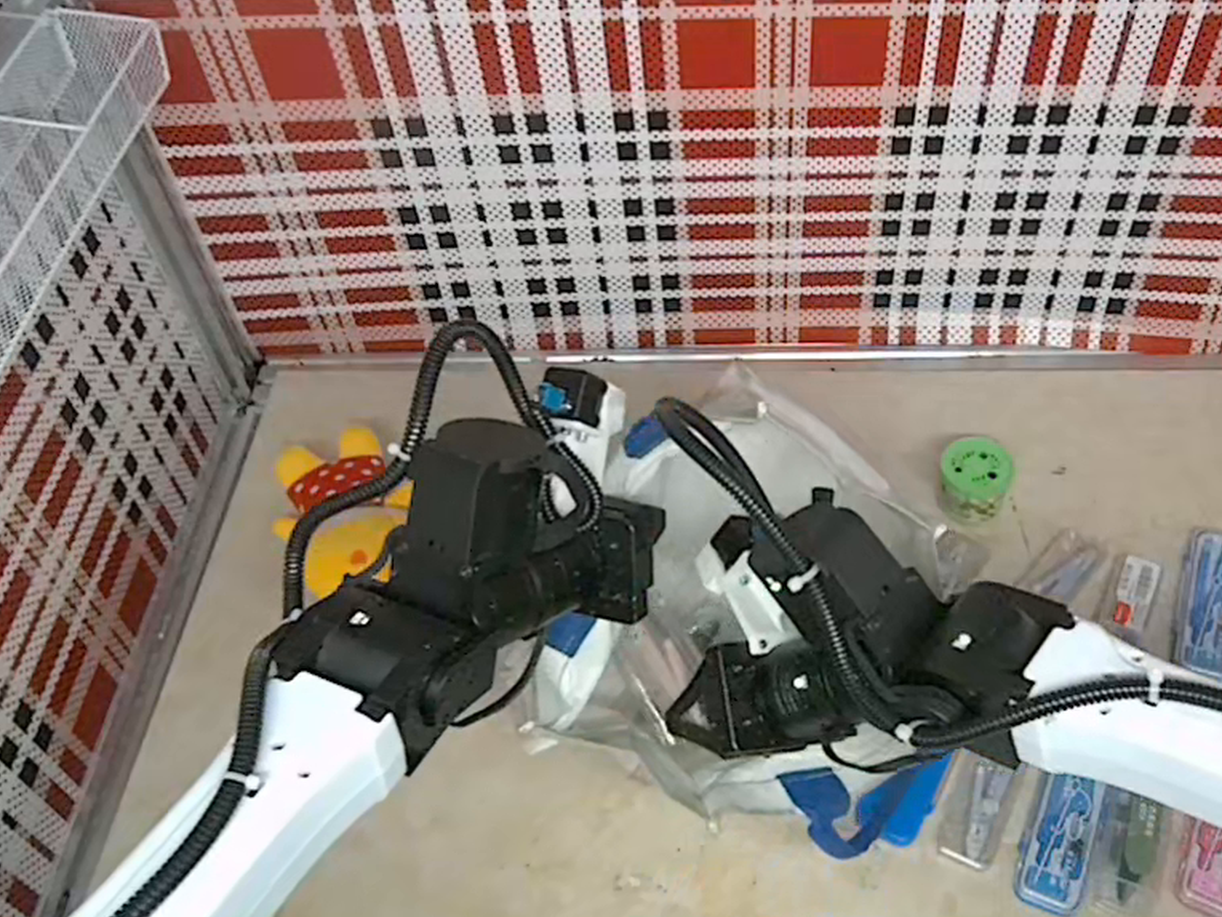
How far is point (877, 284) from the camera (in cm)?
123.1
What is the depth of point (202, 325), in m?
1.183
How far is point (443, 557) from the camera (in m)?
0.578
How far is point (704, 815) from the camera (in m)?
0.720
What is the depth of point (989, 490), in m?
1.082
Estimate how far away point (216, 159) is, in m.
1.083
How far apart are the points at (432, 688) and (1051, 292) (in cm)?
89.1
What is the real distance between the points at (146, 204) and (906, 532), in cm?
77.8
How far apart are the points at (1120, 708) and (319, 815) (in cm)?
35.4
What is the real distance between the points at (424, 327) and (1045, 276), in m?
0.661
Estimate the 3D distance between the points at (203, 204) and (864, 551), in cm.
82.4
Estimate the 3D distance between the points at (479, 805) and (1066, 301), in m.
0.779
